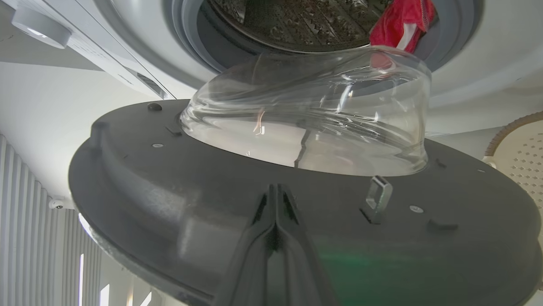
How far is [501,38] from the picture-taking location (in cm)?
22.5

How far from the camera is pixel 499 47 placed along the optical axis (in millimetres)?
240

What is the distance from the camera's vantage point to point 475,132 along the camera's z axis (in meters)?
0.568

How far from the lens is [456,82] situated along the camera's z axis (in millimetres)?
332

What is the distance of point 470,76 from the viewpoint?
1.015ft
